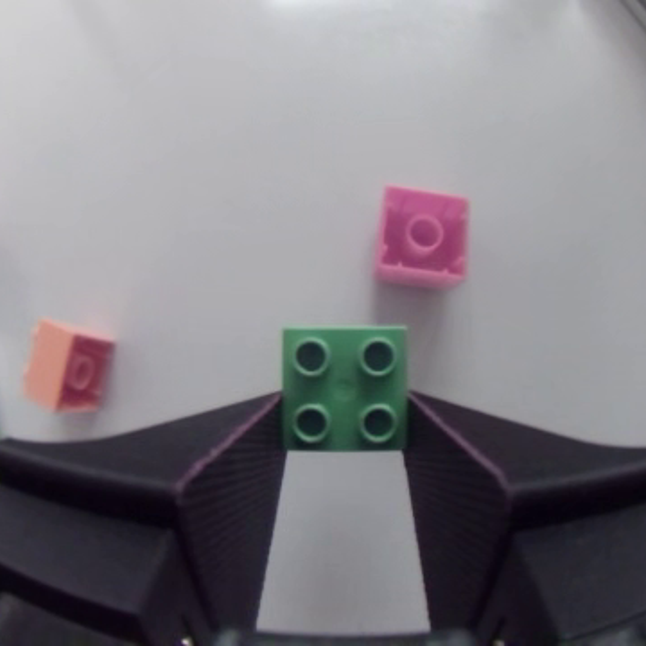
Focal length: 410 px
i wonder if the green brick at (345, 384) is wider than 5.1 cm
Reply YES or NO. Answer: NO
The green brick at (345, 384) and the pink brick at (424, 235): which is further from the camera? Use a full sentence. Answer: Between the green brick at (345, 384) and the pink brick at (424, 235), the greater distance from the camera belongs to the pink brick.
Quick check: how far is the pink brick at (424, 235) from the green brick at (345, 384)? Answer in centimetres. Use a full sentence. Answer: The pink brick at (424, 235) and the green brick at (345, 384) are 7.1 cm apart.
